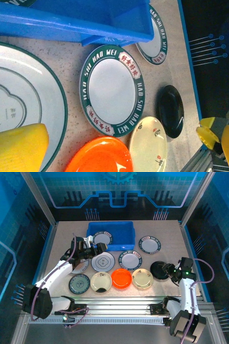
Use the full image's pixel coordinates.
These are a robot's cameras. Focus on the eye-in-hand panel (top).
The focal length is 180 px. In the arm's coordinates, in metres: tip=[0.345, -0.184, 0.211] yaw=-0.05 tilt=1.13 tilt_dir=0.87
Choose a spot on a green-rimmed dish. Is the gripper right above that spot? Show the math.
Green-rimmed dish: at (111, 90)
Going straight down, the gripper lands at: (7, 130)
Offset right in the image ≈ 0.168 m
Offset up in the image ≈ 0.078 m
Image right, in the arm's axes = (cos(yaw), sin(yaw)) = (cos(-0.05), sin(-0.05)) = (0.999, -0.050)
Image up, in the arm's axes = (-sin(yaw), cos(yaw)) = (0.050, 0.999)
Move = offset right * image right + offset up * image up = 0.168 * (0.999, -0.050) + 0.078 * (0.050, 0.999) = (0.172, 0.070) m
Target = tip + move = (0.345, -0.184) + (0.172, 0.070) = (0.517, -0.114) m
Distance to move = sqrt(0.172^2 + 0.070^2) = 0.186 m
Lined up (within 0.02 m)? 0.186 >= 0.02, so no
